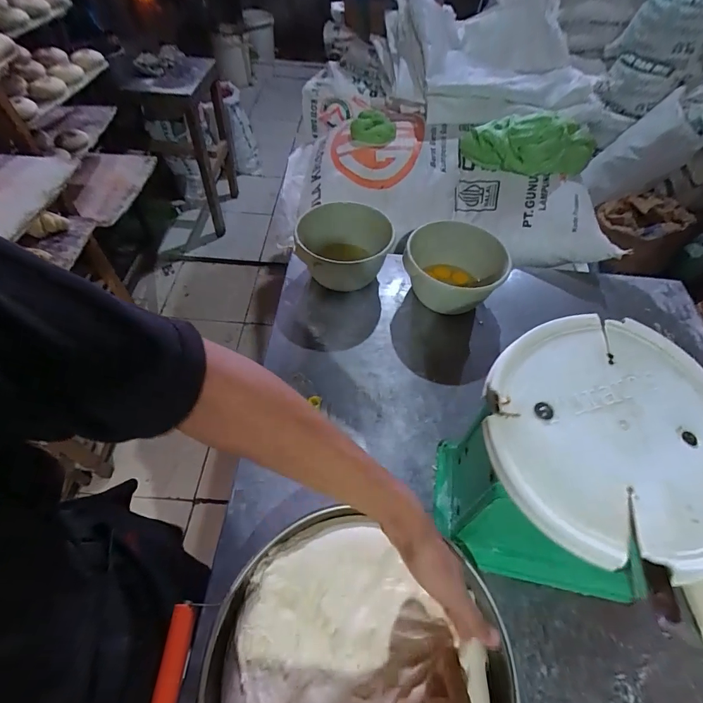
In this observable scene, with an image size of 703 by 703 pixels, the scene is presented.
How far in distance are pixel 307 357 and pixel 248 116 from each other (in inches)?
93.59

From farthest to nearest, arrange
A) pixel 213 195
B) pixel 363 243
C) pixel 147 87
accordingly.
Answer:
pixel 213 195 > pixel 147 87 > pixel 363 243

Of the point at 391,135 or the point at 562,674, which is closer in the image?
the point at 562,674

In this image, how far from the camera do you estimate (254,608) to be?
447mm

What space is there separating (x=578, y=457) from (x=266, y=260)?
74.46 inches

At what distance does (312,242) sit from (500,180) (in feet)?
1.62

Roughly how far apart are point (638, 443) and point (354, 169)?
0.83 metres

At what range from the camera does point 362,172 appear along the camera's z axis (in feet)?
3.10

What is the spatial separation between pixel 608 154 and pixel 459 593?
2.54 meters

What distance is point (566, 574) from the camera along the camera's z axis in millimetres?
504

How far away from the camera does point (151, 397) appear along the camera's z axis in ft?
0.87

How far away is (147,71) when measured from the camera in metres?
1.66

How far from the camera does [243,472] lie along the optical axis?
0.59m

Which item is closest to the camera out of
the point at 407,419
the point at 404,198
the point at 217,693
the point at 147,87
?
the point at 217,693

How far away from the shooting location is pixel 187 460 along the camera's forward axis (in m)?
1.37

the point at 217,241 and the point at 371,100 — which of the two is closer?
the point at 371,100

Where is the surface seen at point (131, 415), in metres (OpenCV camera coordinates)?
(-0.153, 0.044, 0.271)

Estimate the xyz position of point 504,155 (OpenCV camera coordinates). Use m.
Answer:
(0.379, -0.486, 0.951)

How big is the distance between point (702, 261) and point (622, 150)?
2.285ft

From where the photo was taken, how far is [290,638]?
0.43 m

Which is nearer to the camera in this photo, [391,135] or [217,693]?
[217,693]

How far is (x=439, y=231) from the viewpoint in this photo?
2.611 feet

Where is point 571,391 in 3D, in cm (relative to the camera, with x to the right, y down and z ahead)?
(20.9, 3.8, 36.9)
